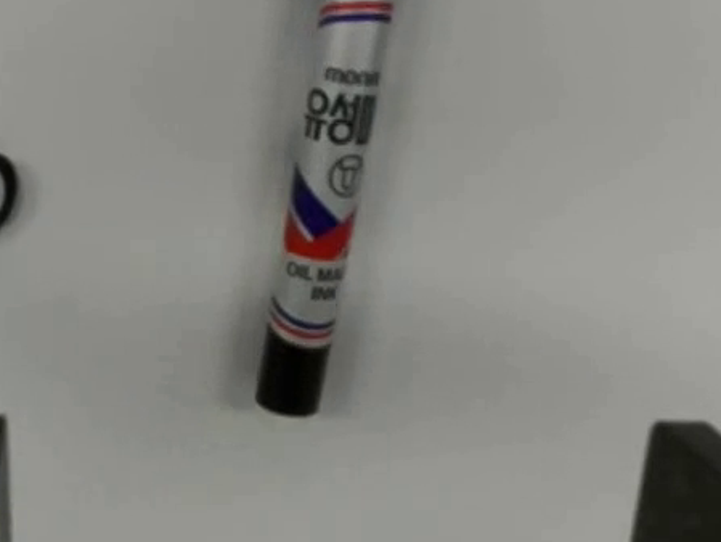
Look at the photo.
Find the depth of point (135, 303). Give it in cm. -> Depth: 28.8 centimeters.
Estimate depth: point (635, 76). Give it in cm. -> 28.5 centimeters or so.
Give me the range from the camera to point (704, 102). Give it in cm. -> I'd estimate 29.0 centimeters.
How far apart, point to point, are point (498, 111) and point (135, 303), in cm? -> Looks like 9.6 centimeters.
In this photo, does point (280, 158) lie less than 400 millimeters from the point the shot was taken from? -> yes
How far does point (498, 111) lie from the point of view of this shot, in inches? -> About 11.2 inches from the camera.
